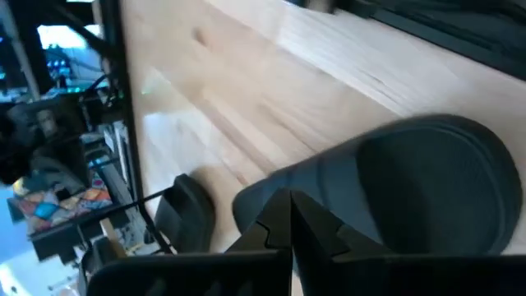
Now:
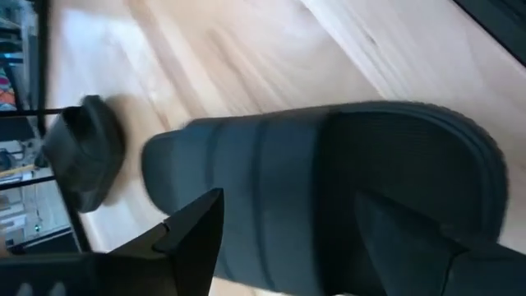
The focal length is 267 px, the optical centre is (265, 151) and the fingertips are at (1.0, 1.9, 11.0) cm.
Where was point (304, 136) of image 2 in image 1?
[350, 164]
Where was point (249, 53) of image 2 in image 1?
[291, 112]
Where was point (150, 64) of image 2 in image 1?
[218, 138]
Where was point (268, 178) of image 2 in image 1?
[336, 203]
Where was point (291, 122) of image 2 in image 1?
[339, 157]
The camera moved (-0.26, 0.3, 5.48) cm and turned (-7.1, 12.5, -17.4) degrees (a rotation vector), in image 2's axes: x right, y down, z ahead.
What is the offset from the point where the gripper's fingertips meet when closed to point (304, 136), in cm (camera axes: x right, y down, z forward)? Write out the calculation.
In image 1: (350, 164)
Lens distortion: small
Corrected for the turn = (350, 164) rotated by (7.1, -12.5, 17.4) degrees = (287, 147)
Parallax in x = 287 - 304 = -17 px
Pixels from centre = 287 - 265 = 22 px
Depth = (focal length * move right - pixels from centre * move ahead) / parallax = (267 * (-0.26) - 22 * 5.48) / (-17) = (-69.42 - 120.56) / (-17) = -189.98 / (-17) = 11.2 cm
Right of the camera = (x - centre x) * depth / focal length = (304 - 265) * 11.2 / 267 = 1.6 cm
Down from the camera = (y - centre y) * depth / focal length = (136 - 151) * 11.2 / 267 = -0.6 cm
From the fingertips = (right, down, depth) - fingertips = (1.6, -0.6, 11.2) - (1.0, 1.9, 11.0) = (0.6, -2.5, 0.2) cm
Would the fingertips close on that exact spot? no
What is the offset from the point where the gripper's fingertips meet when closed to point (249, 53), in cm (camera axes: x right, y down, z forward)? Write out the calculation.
In image 1: (291, 112)
Lens distortion: small
Corrected for the turn = (291, 112) rotated by (7.1, -12.5, 17.4) degrees = (249, 79)
Parallax in y = 79 - 53 = 26 px
Pixels from centre = 79 - 151 = -72 px
Depth = (focal length * move down - pixels from centre * move ahead) / parallax = (267 * 0.3 - (-72) * 5.48) / 26 = (80.1 - (-394.56)) / 26 = 474.66 / 26 = 18.3 cm
Right of the camera = (x - centre x) * depth / focal length = (249 - 265) * 18.3 / 267 = -1.1 cm
Down from the camera = (y - centre y) * depth / focal length = (53 - 151) * 18.3 / 267 = -6.7 cm
From the fingertips = (right, down, depth) - fingertips = (-1.1, -6.7, 18.3) - (1.0, 1.9, 11.0) = (-2.1, -8.6, 7.3) cm
Would the fingertips close on that exact spot? no
